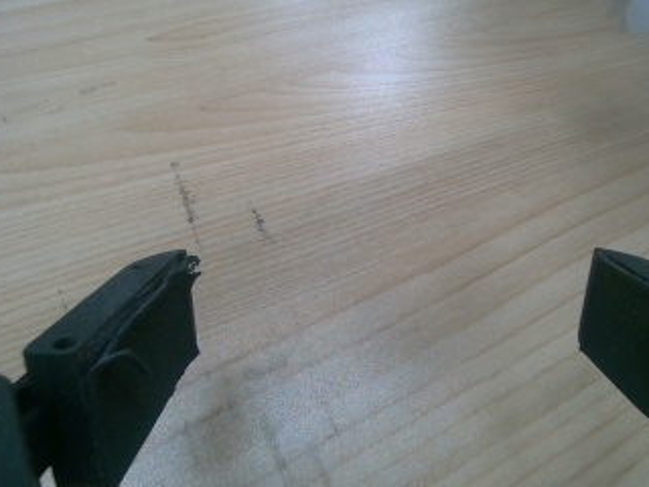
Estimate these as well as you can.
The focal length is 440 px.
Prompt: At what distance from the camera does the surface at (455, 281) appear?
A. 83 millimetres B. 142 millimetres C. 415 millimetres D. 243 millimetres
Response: B

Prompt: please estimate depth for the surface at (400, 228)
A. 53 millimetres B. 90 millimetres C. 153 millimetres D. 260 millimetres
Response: C

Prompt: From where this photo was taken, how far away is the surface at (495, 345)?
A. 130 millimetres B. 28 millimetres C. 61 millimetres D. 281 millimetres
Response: A

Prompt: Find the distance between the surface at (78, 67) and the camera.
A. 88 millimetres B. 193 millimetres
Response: B

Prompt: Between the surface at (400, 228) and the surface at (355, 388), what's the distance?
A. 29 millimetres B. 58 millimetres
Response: B

